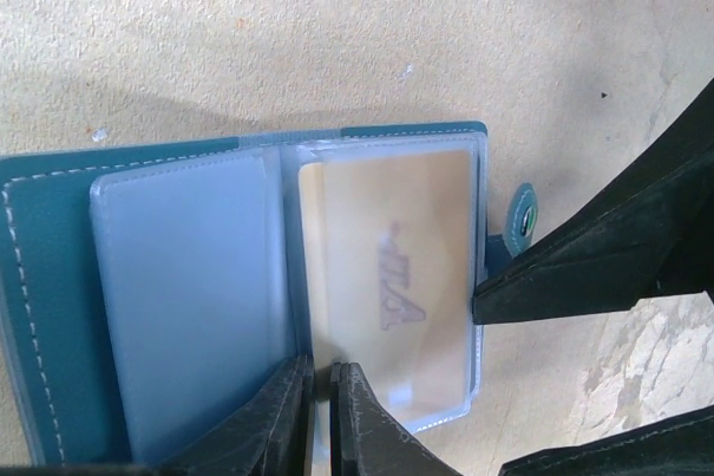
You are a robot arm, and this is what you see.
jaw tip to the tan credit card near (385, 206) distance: 5 centimetres
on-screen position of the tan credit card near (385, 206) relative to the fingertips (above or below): above
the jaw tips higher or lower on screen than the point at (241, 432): higher
